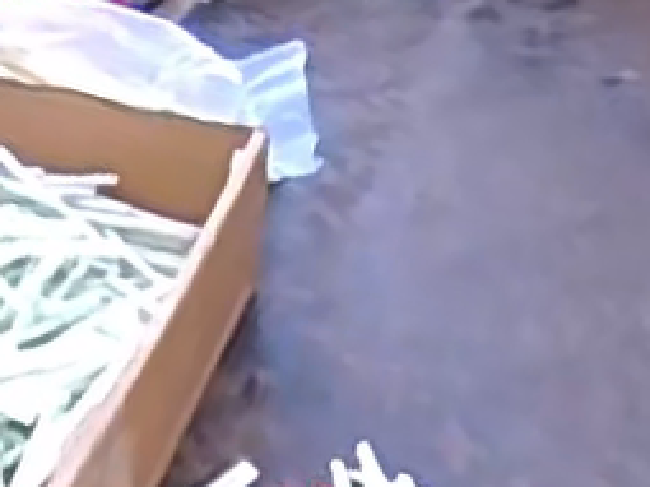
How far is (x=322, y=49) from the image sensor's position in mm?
1023

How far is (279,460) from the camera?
67.9 cm

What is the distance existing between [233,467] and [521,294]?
0.670ft

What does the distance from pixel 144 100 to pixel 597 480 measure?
27.4 cm

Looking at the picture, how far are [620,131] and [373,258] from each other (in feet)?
0.693

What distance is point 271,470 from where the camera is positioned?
67.2 cm

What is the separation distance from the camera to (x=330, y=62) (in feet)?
3.315

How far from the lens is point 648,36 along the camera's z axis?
1084 mm

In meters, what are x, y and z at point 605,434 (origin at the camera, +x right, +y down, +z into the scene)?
(0.120, 0.083, 0.713)

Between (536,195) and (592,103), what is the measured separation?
126 millimetres

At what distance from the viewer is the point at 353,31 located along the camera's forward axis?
1051 mm

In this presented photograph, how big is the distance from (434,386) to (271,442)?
8.6 cm

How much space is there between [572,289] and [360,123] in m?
0.189

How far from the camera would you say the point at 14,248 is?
2.390ft

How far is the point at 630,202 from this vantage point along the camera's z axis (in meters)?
0.897

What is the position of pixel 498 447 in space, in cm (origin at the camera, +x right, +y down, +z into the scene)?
(7.3, 8.7, 69.9)

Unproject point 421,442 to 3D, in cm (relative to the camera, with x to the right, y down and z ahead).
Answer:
(4.1, 8.6, 69.8)

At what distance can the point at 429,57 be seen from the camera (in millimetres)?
1034
